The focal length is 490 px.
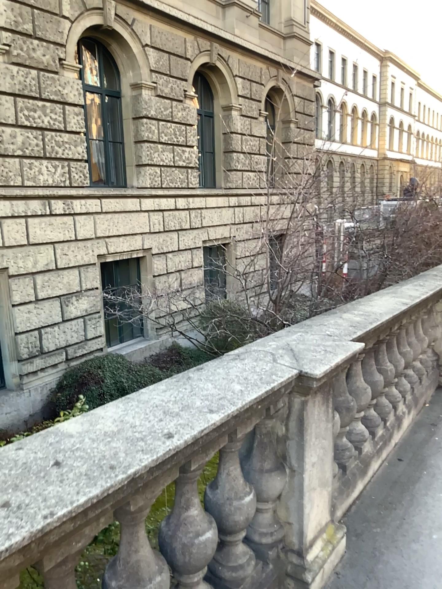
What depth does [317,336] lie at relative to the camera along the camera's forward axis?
2250 millimetres

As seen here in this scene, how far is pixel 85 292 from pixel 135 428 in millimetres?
3121

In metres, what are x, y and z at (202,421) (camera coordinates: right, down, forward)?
(-0.05, 0.37, 1.34)

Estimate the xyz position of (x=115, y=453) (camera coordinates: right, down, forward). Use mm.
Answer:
(-247, 389, 1146)

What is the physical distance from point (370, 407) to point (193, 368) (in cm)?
175

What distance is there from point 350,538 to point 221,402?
146 centimetres

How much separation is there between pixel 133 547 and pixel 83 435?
41 centimetres

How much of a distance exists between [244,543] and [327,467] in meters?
0.47

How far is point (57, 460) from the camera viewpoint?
43.3 inches

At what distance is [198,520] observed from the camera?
1.62 metres

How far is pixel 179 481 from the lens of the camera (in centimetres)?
152

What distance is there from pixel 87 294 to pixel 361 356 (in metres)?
2.43

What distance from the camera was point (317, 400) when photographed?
6.79 feet

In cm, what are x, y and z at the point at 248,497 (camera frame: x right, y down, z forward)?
(11, 83, 193)

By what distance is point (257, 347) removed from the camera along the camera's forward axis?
206 cm

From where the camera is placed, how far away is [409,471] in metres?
3.09

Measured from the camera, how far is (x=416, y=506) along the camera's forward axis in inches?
107

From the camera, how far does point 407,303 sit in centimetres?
297
